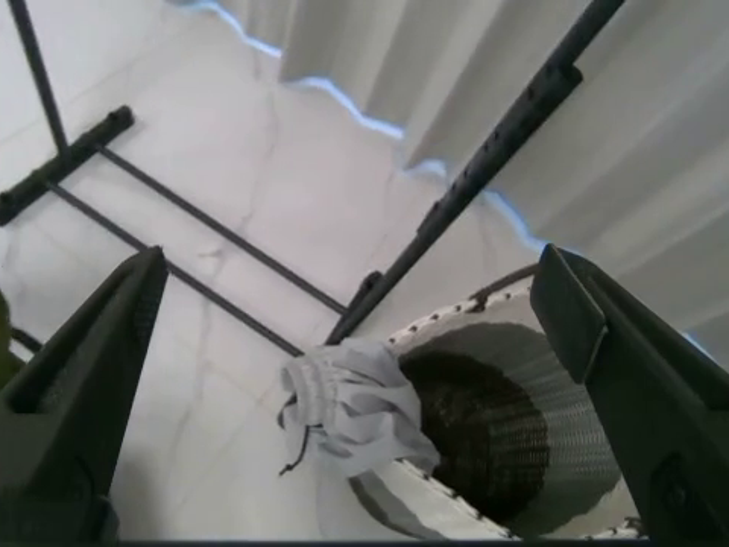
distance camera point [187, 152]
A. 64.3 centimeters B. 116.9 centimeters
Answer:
B
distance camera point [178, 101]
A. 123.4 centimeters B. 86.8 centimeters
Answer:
A
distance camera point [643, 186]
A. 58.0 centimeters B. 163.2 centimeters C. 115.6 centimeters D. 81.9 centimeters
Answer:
C
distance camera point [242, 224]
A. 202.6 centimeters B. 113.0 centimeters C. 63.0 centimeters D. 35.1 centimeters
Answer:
B
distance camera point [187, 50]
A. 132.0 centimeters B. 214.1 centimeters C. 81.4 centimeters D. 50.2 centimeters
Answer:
A
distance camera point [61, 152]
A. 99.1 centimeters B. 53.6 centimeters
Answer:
A
